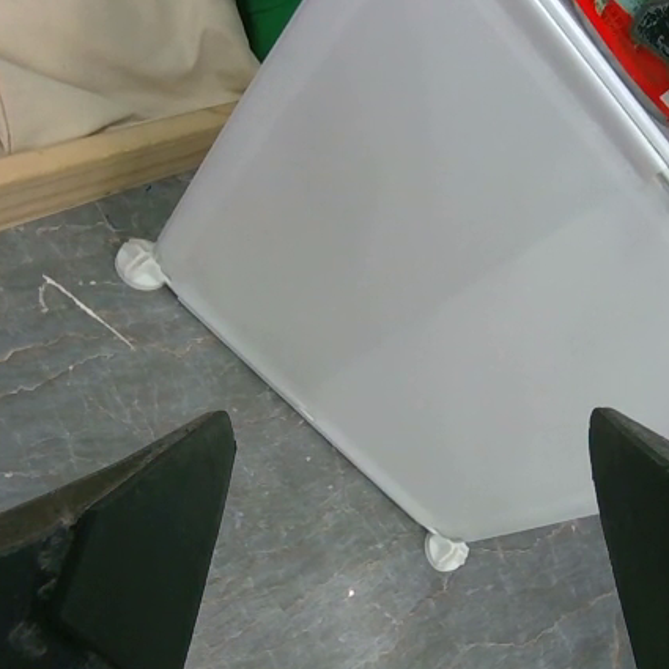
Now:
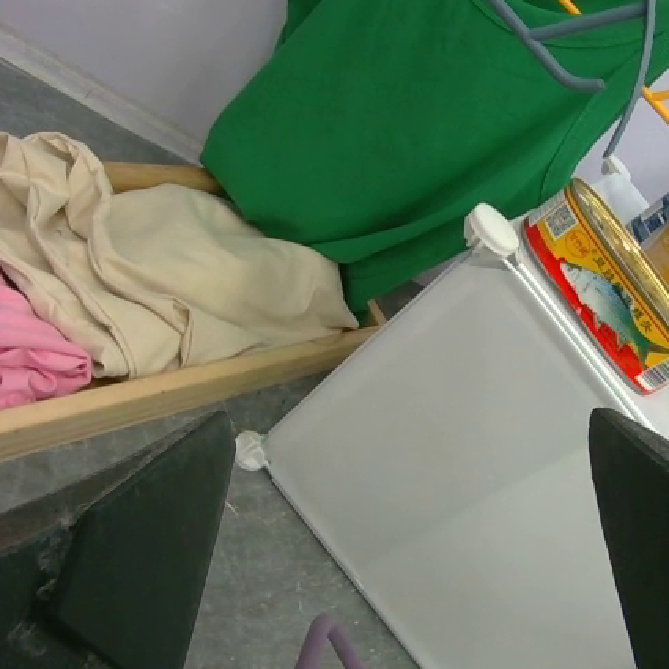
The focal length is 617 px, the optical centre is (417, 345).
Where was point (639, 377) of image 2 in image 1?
[667, 96]
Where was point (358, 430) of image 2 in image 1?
[265, 222]
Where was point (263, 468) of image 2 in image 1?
[163, 285]
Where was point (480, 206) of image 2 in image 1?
out of view
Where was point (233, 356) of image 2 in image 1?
[89, 135]
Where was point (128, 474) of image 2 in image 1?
on the gripper
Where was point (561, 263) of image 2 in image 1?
out of view
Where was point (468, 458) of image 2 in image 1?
[417, 248]
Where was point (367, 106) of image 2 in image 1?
out of view
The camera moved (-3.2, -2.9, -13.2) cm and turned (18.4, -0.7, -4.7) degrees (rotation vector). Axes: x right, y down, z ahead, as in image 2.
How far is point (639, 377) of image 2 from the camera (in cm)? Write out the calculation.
In image 1: (667, 96)
Lens distortion: small
Without the rotation = (667, 96) rotated by (-18.4, 0.7, 4.7) degrees = (669, 325)
Parallax in y = 325 - 377 = -52 px
Pixels from centre = 325 - 345 = -20 px
Depth = (focal length * move down - pixels from centre * move ahead) / parallax = (617 * (-2.9) - (-20) * (-13.2)) / (-52) = (-1789.3 - 264) / (-52) = -2053.3 / (-52) = 39.5 cm
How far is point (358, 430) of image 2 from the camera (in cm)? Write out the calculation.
In image 1: (265, 222)
Lens distortion: small
Without the rotation = (265, 222) rotated by (-18.4, 0.7, 4.7) degrees = (277, 410)
Parallax in x = 277 - 358 = -81 px
Pixels from centre = 277 - 417 = -140 px
Depth = (focal length * move right - pixels from centre * move ahead) / parallax = (617 * (-3.2) - (-140) * (-13.2)) / (-81) = (-1974.4 - 1848) / (-81) = -3822.4 / (-81) = 47.2 cm
